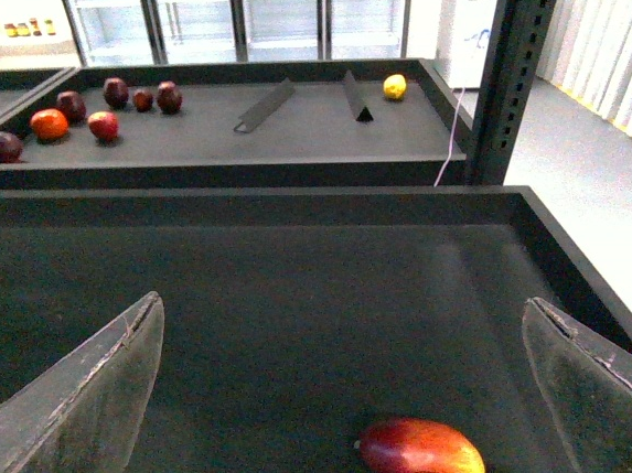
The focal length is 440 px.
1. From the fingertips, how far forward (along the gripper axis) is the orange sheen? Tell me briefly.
Approximately 19 centimeters.
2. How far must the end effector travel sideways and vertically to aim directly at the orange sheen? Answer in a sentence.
You'd go 11 centimeters to the right and 36 centimeters down.
